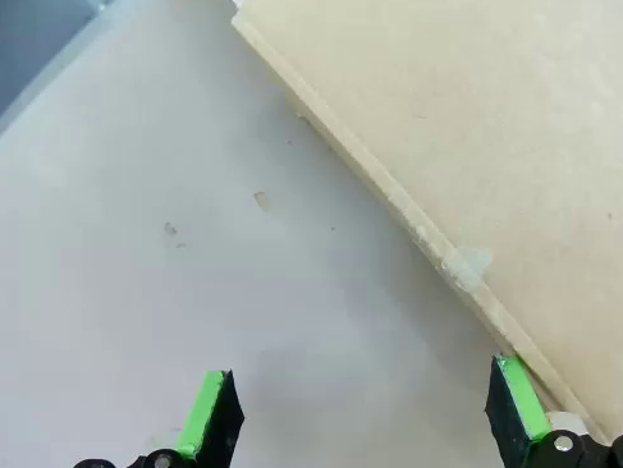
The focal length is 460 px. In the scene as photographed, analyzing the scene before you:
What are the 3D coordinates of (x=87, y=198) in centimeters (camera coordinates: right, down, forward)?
(-15.1, -2.4, 28.8)

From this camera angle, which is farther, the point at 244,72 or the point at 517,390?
the point at 244,72

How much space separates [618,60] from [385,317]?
166 mm

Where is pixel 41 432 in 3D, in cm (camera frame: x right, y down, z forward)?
(-19.8, 14.4, 27.8)

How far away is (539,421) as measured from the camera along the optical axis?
10.6 centimetres

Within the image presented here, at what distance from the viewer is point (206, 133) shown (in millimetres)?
273

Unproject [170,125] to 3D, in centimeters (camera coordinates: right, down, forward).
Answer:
(-8.9, -6.8, 28.0)

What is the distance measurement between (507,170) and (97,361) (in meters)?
0.26

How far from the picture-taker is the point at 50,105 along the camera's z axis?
1.014ft

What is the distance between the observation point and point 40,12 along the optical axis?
145.7 cm

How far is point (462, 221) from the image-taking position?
0.445 ft

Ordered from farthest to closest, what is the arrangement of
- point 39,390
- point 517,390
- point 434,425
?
point 39,390
point 434,425
point 517,390

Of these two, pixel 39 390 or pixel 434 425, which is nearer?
pixel 434 425

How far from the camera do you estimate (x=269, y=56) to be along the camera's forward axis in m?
0.15

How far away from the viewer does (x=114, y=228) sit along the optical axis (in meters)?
0.28

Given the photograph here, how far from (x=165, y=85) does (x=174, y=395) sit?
19.6 cm

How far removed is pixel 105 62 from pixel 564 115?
301 mm

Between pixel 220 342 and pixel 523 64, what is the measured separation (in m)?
0.21

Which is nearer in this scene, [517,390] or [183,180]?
[517,390]

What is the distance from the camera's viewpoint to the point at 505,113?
13.2 centimetres

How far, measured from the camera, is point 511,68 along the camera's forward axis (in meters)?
0.13

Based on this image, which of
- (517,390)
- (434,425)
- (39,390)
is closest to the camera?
(517,390)
